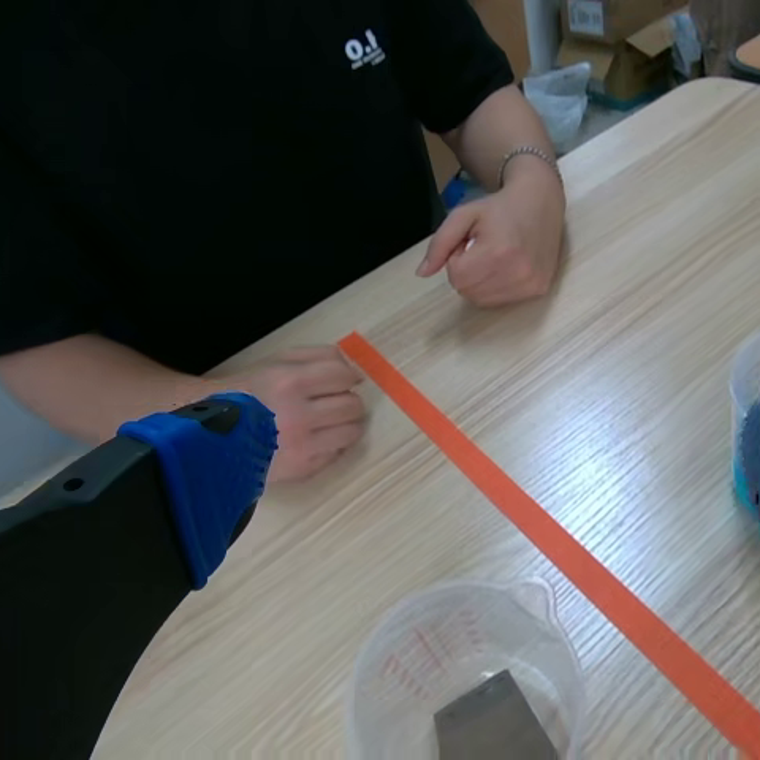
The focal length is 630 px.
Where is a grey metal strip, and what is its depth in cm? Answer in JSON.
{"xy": [496, 722], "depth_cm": 30.0}
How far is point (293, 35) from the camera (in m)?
0.49
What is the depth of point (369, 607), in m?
0.36
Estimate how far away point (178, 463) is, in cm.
8.8
